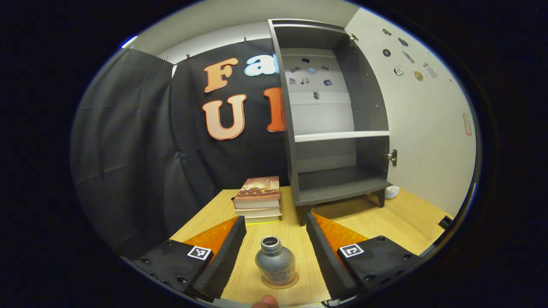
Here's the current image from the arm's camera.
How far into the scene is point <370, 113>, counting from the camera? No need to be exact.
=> 0.47 m.
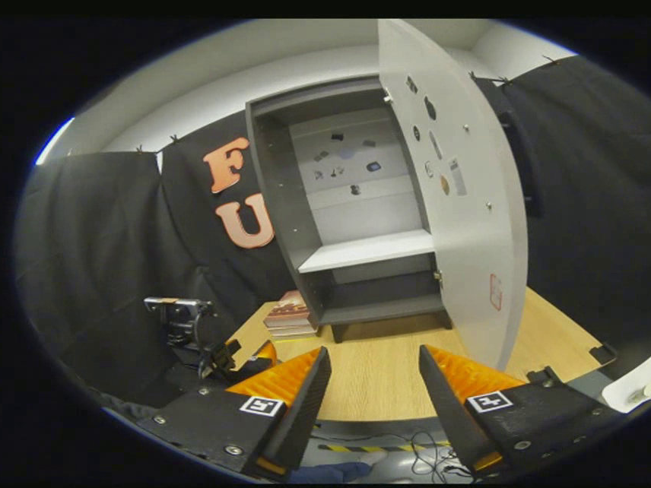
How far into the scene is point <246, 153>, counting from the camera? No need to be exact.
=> 1.01 m.
